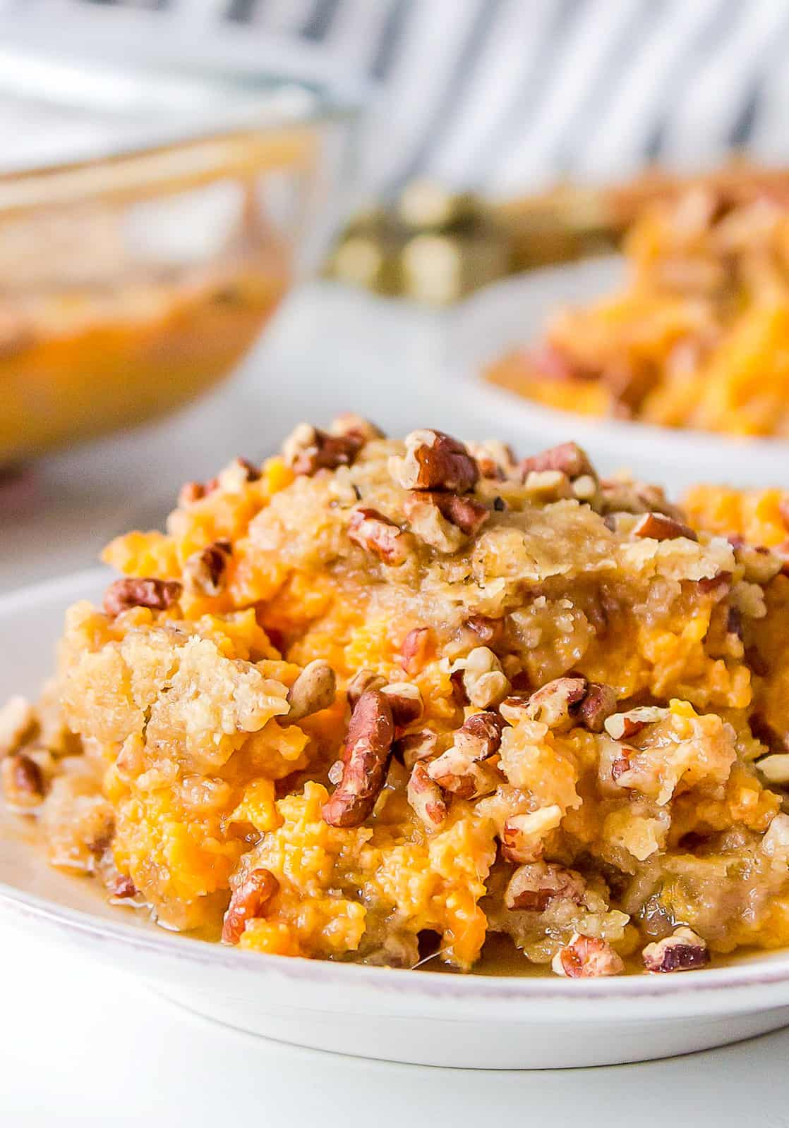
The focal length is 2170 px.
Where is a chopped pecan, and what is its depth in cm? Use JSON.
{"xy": [363, 761], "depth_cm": 27.8}
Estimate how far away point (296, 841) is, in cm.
27.9
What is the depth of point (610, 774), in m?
0.280
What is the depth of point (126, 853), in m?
0.289
